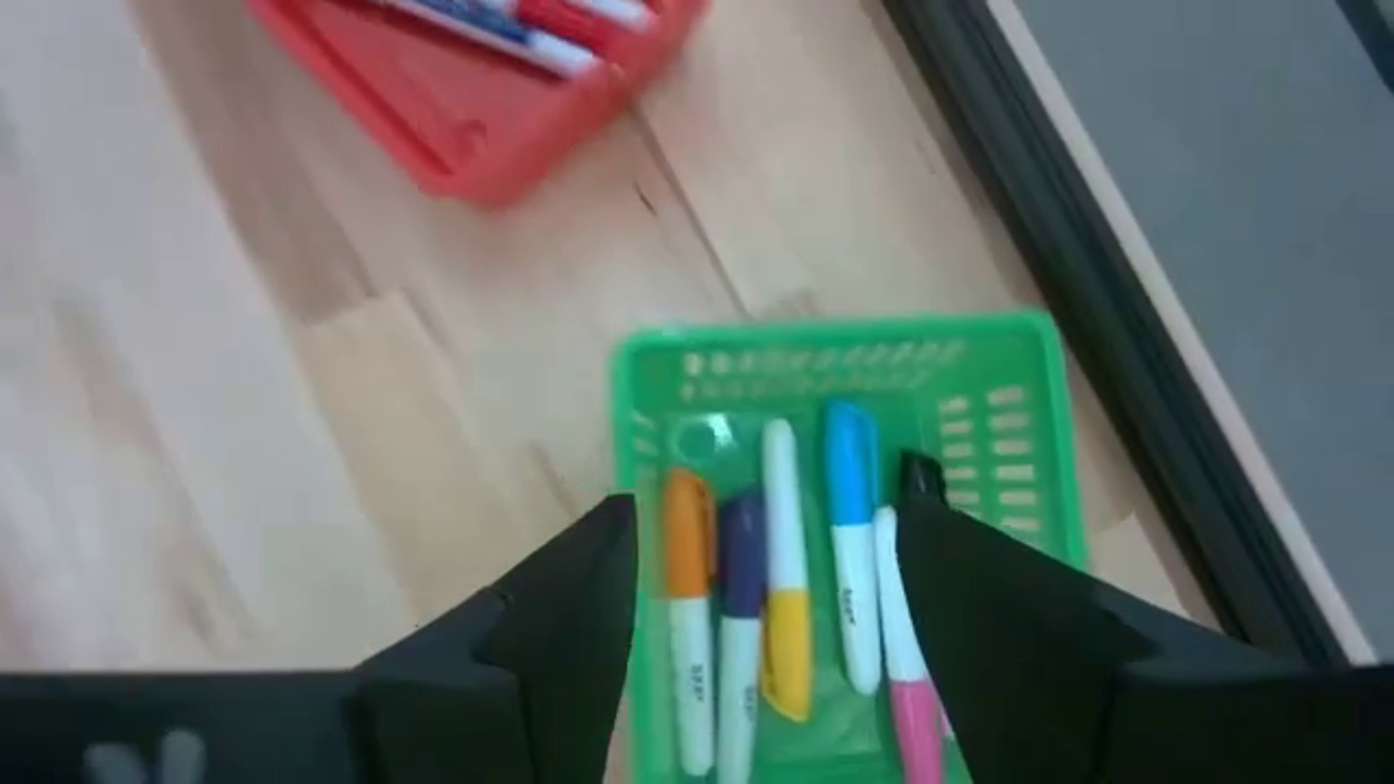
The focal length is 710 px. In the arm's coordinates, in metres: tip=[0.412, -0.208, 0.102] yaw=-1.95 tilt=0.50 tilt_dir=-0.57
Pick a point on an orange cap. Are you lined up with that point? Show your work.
Orange cap: pixel (689, 508)
Spot straight below the gripper: (700, 501)
Error right in the image ≈ -0.004 m
Error up in the image ≈ -0.001 m
Image right, in the arm's axes = (cos(yaw), sin(yaw)) = (cos(-1.95), sin(-1.95)) = (-0.370, -0.929)
Image up, in the arm's axes = (-sin(yaw), cos(yaw)) = (0.929, -0.370)
Move = error right × image right + error up × image up = -0.004 × (-0.370, -0.929) + (-0.001) × (0.929, -0.370) = (0.001, 0.004) m
Goal = tip + move = (0.412, -0.208) + (0.001, 0.004) = (0.413, -0.204) m
Distance to move = √(0.001² + 0.004²) = 0.004 m
Lined up (within 0.02 m)? 0.004 < 0.02, so yes
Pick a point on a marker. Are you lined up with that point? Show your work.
Marker: pixel (850, 438)
Spot straight below the gripper: (700, 501)
Error right in the image ≈ 0.046 m
Error up in the image ≈ 0.019 m
Image right, in the arm's axes = (cos(yaw), sin(yaw)) = (cos(-1.95), sin(-1.95)) = (-0.370, -0.929)
Image up, in the arm's axes = (-sin(yaw), cos(yaw)) = (0.929, -0.370)
Move = error right × image right + error up × image up = 0.046 × (-0.370, -0.929) + 0.019 × (0.929, -0.370) = (0.001, -0.050) m
Goal = tip + move = (0.412, -0.208) + (0.001, -0.050) = (0.413, -0.258) m
Distance to move = √(0.001² + (-0.050)²) = 0.050 m
Lined up (within 0.02 m)? 0.050 ≥ 0.02, so no
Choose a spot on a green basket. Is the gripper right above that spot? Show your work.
Green basket: pixel (955, 380)
Spot straight below the gripper: (700, 501)
Error right in the image ≈ 0.073 m
Error up in the image ≈ 0.036 m
Image right, in the arm's axes = (cos(yaw), sin(yaw)) = (cos(-1.95), sin(-1.95)) = (-0.370, -0.929)
Image up, in the arm's axes = (-sin(yaw), cos(yaw)) = (0.929, -0.370)
Move = error right × image right + error up × image up = 0.073 × (-0.370, -0.929) + 0.036 × (0.929, -0.370) = (0.006, -0.081) m
Goal = tip + move = (0.412, -0.208) + (0.006, -0.081) = (0.418, -0.289) m
Distance to move = √(0.006² + (-0.081)²) = 0.081 m
Lined up (within 0.02 m)? 0.081 ≥ 0.02, so no
